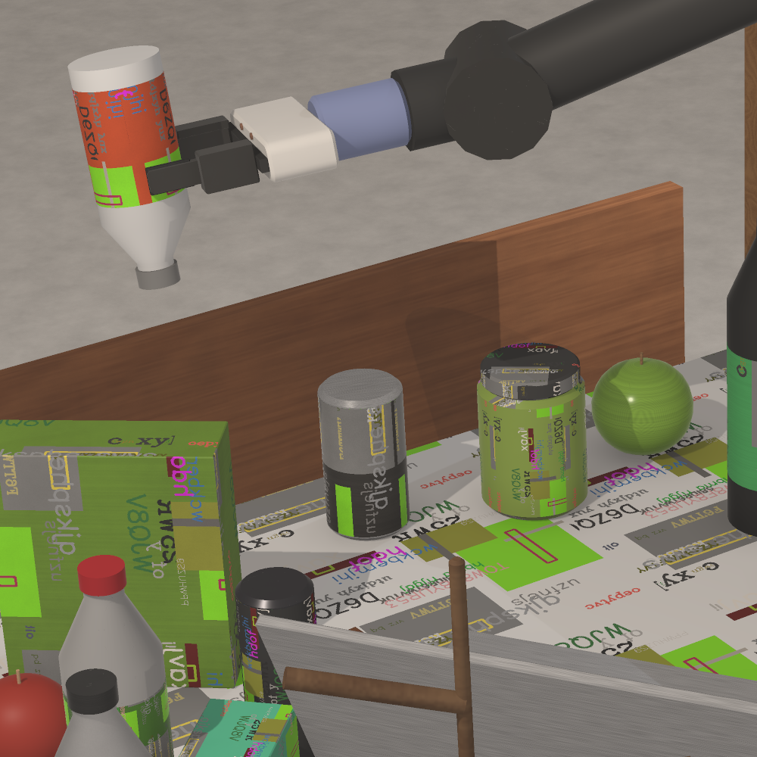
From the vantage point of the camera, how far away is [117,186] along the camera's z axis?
194.3cm

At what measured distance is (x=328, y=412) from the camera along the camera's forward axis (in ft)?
7.15

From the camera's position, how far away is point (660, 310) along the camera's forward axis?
2.62 metres

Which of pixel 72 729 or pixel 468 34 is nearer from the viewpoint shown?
pixel 72 729

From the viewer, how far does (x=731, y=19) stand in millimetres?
1918

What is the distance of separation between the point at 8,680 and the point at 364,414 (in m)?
0.38

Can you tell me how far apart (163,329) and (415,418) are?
0.27 metres

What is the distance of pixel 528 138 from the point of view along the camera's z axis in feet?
6.53

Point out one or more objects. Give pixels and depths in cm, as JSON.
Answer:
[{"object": "box", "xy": [129, 515], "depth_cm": 197.8}]

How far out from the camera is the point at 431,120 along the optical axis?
198.2cm

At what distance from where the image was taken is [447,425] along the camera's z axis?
8.323 ft

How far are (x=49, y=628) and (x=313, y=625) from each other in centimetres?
36.2

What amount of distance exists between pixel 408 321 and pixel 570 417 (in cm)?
31.1

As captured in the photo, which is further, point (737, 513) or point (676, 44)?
point (737, 513)

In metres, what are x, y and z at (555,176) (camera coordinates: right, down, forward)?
(0.287, -0.329, 4.596)

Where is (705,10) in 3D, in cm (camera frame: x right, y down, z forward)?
(22.2, -24.9, 191.6)

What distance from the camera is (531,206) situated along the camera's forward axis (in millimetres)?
4484

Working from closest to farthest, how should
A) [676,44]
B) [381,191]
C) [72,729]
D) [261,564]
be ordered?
[72,729] < [676,44] < [261,564] < [381,191]
